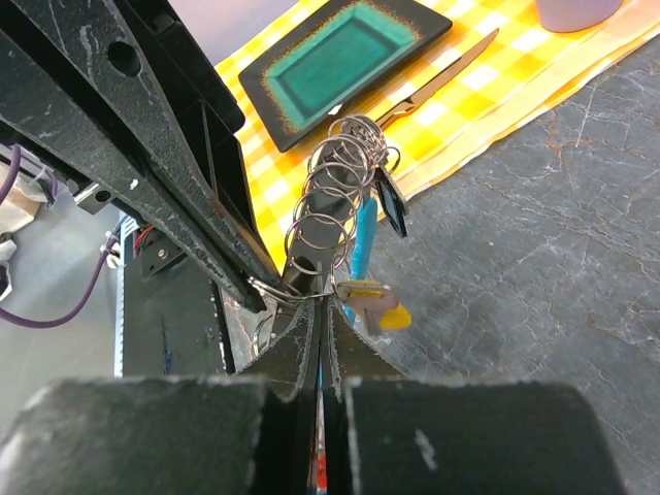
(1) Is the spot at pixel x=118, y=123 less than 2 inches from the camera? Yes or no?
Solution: no
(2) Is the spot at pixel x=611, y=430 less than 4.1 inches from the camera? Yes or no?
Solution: no
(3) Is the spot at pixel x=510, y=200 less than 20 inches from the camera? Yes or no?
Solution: yes
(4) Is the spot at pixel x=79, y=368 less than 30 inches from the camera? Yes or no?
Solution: yes
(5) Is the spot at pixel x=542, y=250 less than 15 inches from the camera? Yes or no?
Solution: yes
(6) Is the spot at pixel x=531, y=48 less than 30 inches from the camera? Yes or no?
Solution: yes
